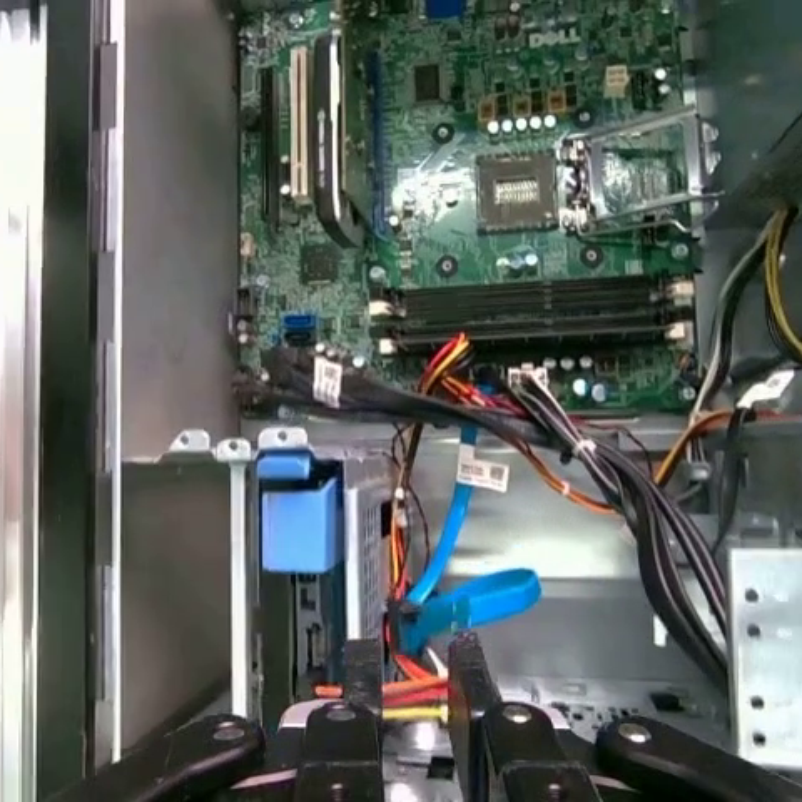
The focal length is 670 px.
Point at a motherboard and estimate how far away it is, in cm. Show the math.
Position in the image: (465, 166)
Opposite edges: (242, 204), (691, 207)
Span in the image = √((691 − 242)² + (207 − 204)²) = 449 px
Physical span ≈ 24.1 cm
Distance = focal length × physical span / span in the image = 670 × 24.1 / 449 = 36.0 cm
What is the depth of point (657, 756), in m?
0.102
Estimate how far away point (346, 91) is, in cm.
30.3
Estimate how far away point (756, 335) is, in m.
0.328
